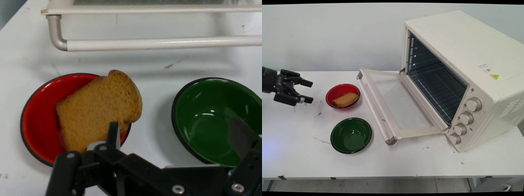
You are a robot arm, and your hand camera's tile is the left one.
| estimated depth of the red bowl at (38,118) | 37.4 centimetres |
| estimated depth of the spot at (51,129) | 39.3 centimetres |
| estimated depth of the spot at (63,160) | 12.2 centimetres |
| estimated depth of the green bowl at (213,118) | 43.9 centimetres |
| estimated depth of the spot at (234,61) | 52.3 centimetres |
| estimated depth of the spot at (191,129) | 42.9 centimetres |
